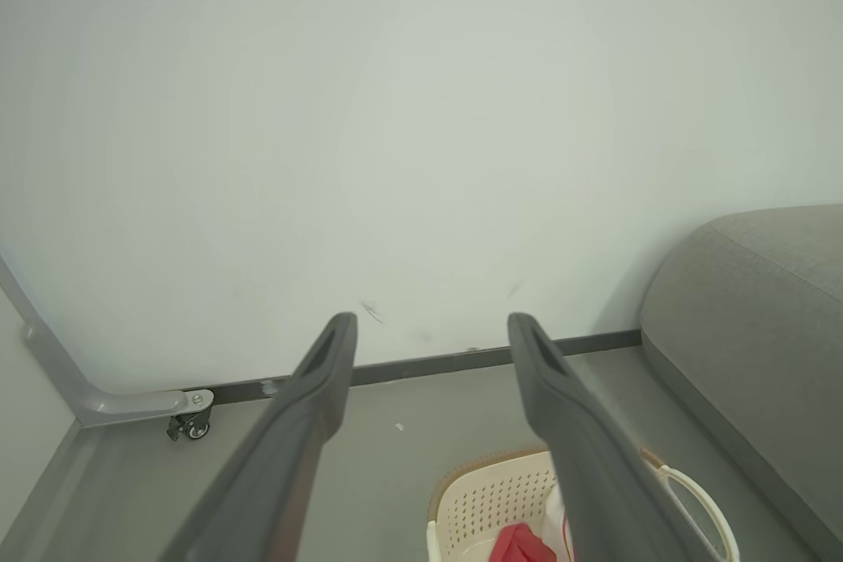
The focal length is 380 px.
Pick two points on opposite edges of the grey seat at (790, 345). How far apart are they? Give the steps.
Physical size ≈ 45.3 cm
Endpoints: (790, 208), (790, 521)
Size in the image = 521 - 208 = 313 px
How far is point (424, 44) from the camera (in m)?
0.456
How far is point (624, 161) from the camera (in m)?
0.596
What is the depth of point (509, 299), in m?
0.708
